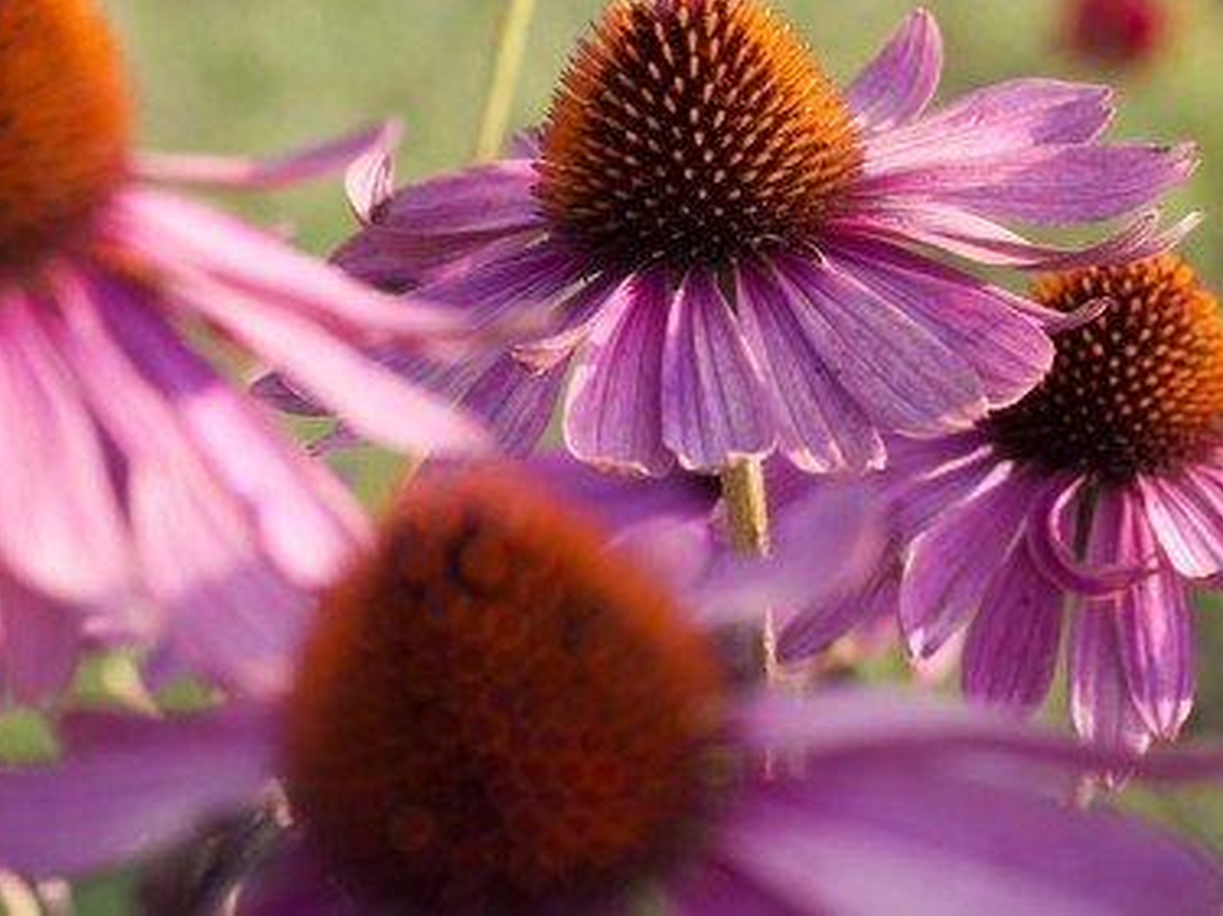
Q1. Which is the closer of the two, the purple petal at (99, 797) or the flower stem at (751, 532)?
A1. the purple petal

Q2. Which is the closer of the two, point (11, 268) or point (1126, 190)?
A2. point (11, 268)

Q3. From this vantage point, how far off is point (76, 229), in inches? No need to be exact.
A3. 14 inches

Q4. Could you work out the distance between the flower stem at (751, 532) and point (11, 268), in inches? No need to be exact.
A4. 3 inches

